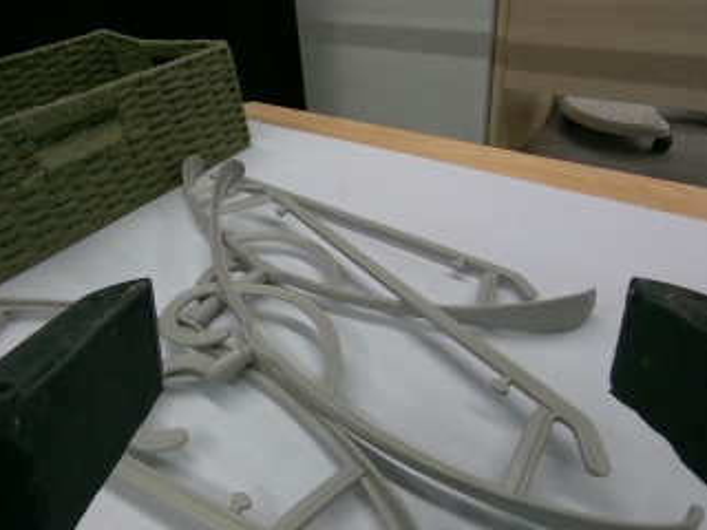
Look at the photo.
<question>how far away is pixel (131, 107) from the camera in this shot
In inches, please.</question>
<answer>That's 17.6 in.</answer>
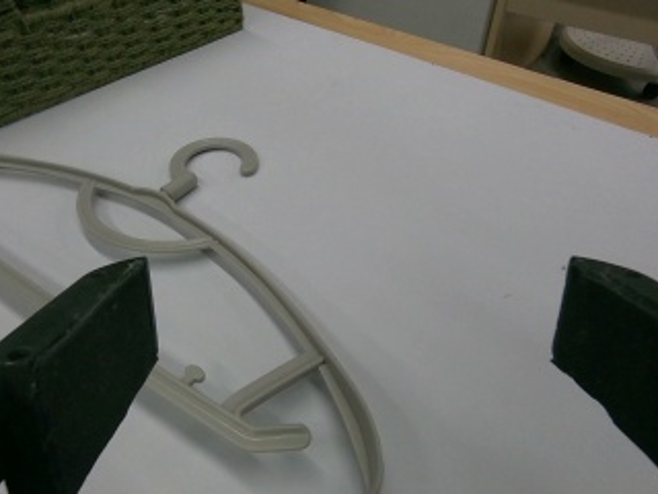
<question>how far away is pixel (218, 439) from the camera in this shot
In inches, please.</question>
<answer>That's 7.6 in.</answer>
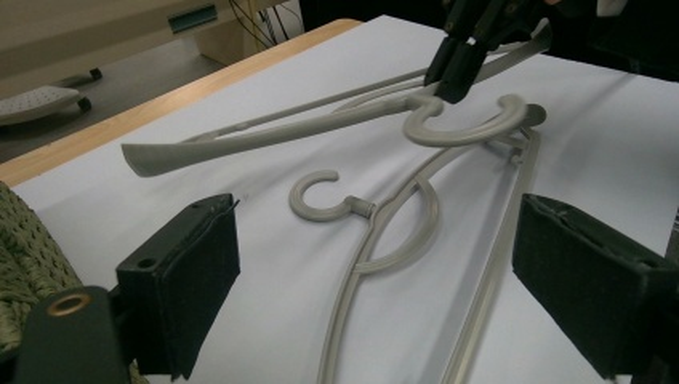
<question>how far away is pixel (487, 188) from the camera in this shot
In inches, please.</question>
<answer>That's 12.6 in.</answer>
